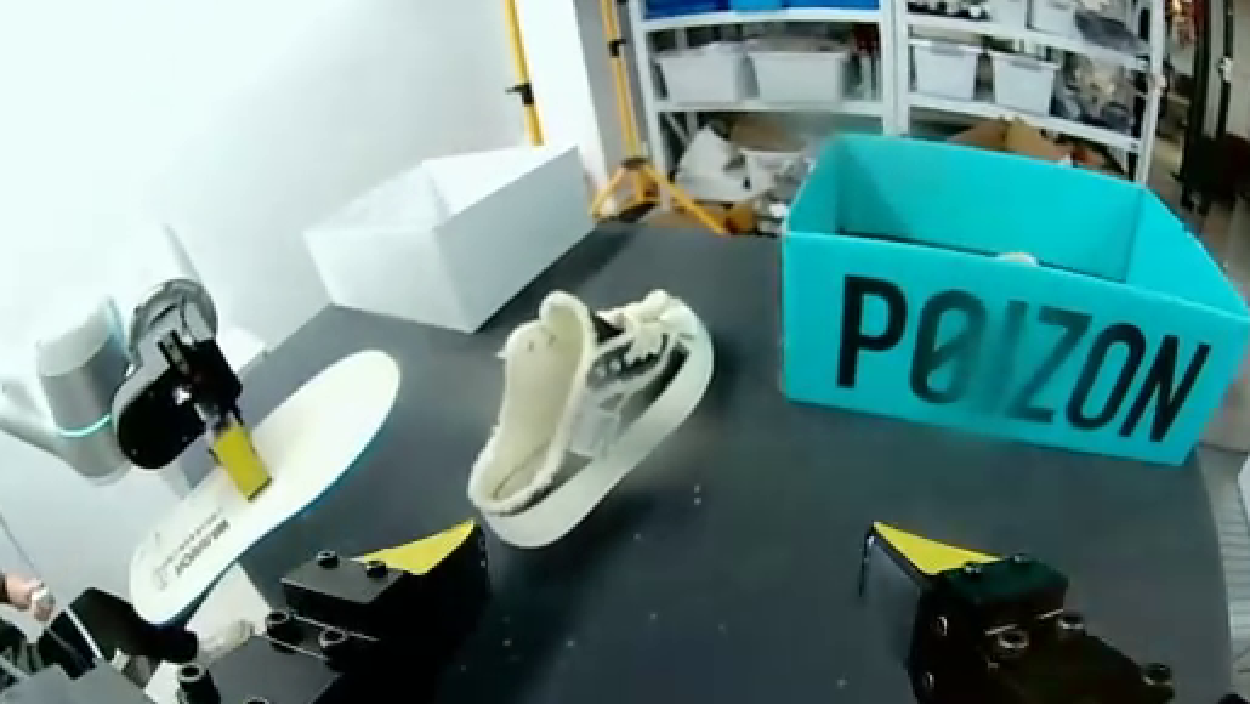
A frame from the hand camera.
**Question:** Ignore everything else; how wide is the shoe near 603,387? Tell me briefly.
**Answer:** 137 millimetres

